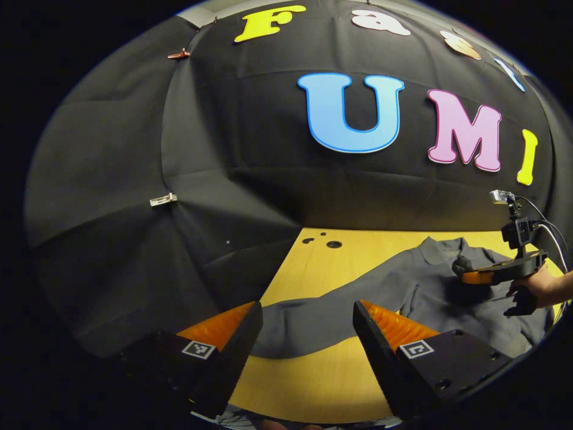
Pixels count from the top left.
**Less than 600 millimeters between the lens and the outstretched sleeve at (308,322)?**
Yes.

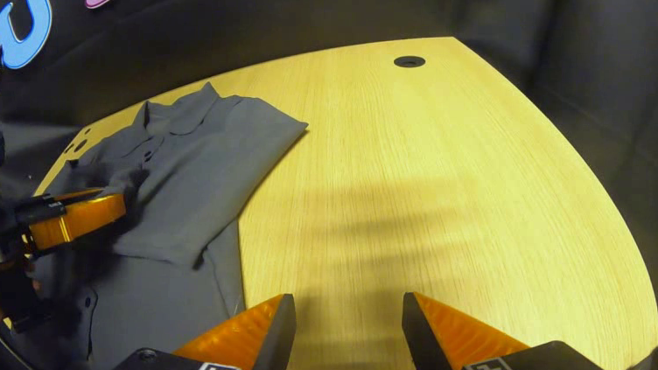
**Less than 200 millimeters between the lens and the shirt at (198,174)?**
No.

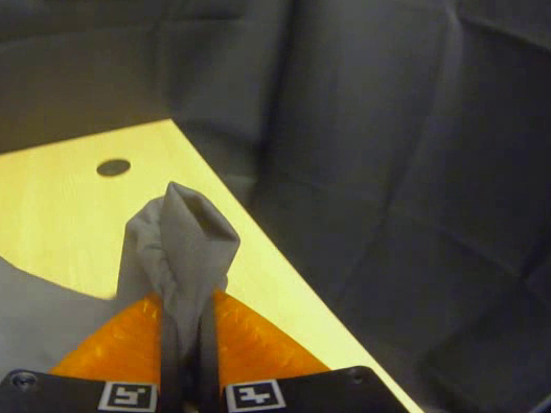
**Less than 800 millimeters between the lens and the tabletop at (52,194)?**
Yes.

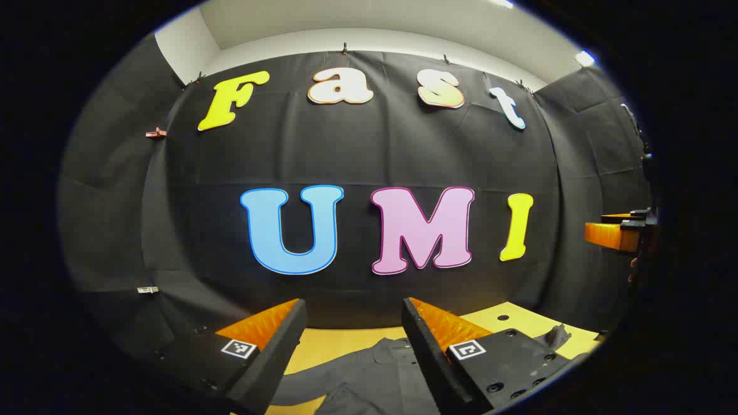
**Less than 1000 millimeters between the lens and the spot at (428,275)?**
Yes.

